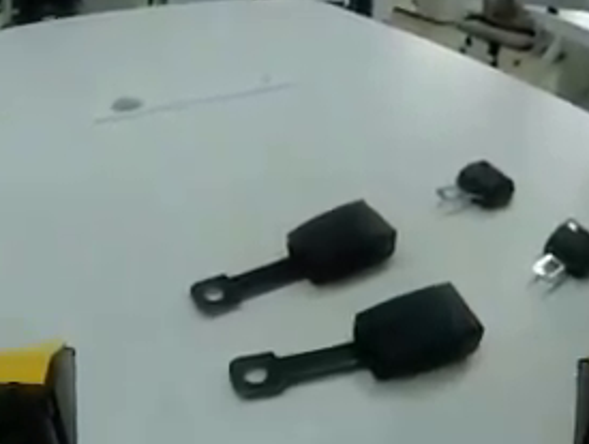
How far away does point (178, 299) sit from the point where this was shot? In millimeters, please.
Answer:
~309mm
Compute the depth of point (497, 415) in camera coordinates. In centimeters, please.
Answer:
~24.8cm
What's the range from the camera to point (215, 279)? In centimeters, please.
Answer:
~31.8cm
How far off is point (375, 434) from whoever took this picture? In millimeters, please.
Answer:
~241mm
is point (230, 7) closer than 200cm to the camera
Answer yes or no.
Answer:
yes
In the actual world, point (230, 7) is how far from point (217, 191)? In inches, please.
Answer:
~30.8in
